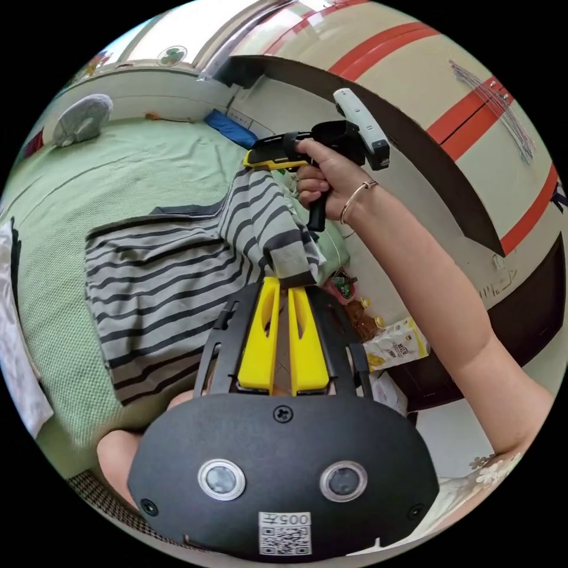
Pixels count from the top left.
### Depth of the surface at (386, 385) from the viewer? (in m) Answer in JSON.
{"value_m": 1.285}

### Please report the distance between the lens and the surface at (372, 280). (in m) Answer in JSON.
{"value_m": 1.023}

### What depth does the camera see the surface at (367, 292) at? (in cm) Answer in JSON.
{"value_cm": 108.0}

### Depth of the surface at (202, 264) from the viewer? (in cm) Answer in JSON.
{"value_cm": 33.7}

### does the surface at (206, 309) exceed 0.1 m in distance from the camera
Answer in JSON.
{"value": true}

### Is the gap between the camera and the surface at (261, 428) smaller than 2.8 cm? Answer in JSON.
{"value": false}

